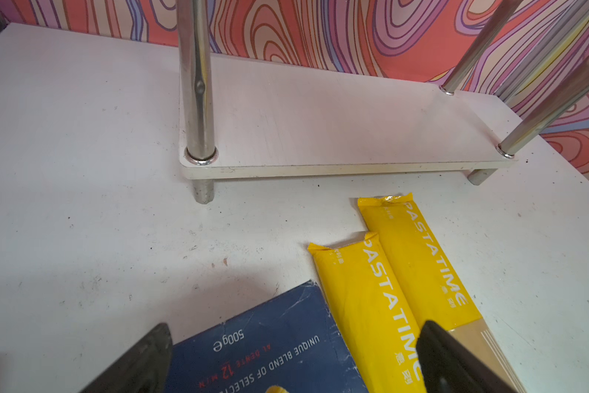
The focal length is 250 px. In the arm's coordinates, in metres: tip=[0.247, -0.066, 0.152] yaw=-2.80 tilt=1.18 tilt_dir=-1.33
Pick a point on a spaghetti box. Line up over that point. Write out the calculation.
Spaghetti box: at (269, 366)
Going straight down, the gripper lands at: (259, 371)
Offset right in the image ~ 0.005 m
Offset up in the image ~ 0.002 m
Image right, in the arm's axes = (cos(yaw), sin(yaw)) = (cos(-2.80), sin(-2.80)) = (-0.942, -0.335)
Image up, in the arm's axes = (-sin(yaw), cos(yaw)) = (0.335, -0.942)
Move = offset right * image right + offset up * image up = 0.005 * (-0.942, -0.335) + 0.002 * (0.335, -0.942) = (-0.004, -0.004) m
Target = tip + move = (0.247, -0.066) + (-0.004, -0.004) = (0.243, -0.070) m
Length of the move = sqrt((-0.004)**2 + (-0.004)**2) = 0.006 m
Lined up to begin with (within 0.02 m)? 0.006 < 0.02, so yes
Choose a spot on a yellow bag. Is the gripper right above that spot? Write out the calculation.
Yellow bag: at (368, 305)
Going straight down, the gripper lands at: (259, 371)
Offset right in the image ~ 0.106 m
Offset up in the image ~ 0.057 m
Image right, in the arm's axes = (cos(yaw), sin(yaw)) = (cos(-2.80), sin(-2.80)) = (-0.942, -0.335)
Image up, in the arm's axes = (-sin(yaw), cos(yaw)) = (0.335, -0.942)
Move = offset right * image right + offset up * image up = 0.106 * (-0.942, -0.335) + 0.057 * (0.335, -0.942) = (-0.081, -0.089) m
Target = tip + move = (0.247, -0.066) + (-0.081, -0.089) = (0.166, -0.155) m
Length of the move = sqrt((-0.081)**2 + (-0.089)**2) = 0.120 m
Lined up (within 0.02 m)? 0.120 >= 0.02, so no
